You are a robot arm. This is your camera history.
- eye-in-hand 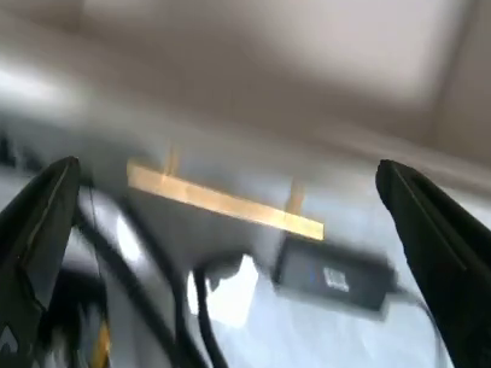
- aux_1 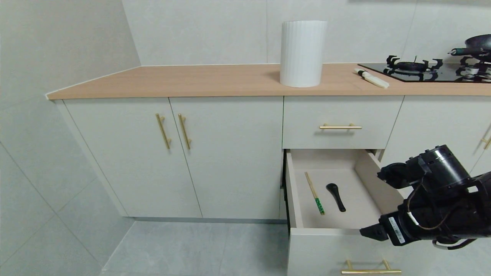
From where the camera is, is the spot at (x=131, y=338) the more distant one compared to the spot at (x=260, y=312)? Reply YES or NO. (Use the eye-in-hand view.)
NO
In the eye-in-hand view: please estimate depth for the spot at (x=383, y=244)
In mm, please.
794
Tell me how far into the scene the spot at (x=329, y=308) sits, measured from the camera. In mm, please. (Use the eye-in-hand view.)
827
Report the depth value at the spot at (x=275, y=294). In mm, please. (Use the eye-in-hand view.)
813
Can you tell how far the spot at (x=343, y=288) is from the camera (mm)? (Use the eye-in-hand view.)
801
